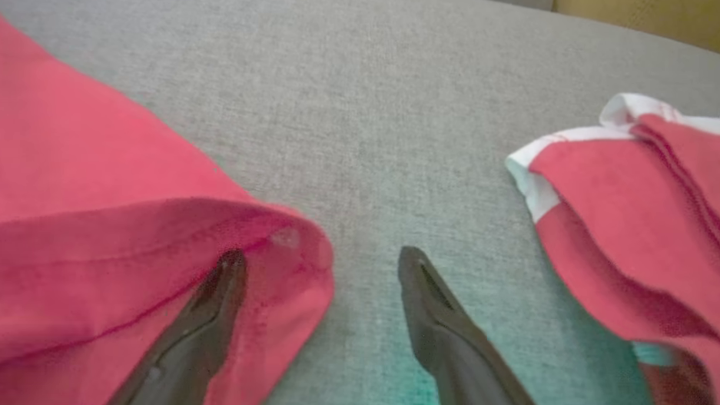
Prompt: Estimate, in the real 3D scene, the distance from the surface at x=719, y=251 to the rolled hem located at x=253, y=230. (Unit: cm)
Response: 12.0

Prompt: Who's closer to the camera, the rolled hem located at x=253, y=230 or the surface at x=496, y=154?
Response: rolled hem located at x=253, y=230

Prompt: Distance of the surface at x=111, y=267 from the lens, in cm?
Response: 8.3

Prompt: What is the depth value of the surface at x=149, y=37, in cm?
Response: 16.1

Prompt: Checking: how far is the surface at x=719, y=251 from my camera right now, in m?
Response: 0.102

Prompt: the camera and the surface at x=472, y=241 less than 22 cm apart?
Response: Yes

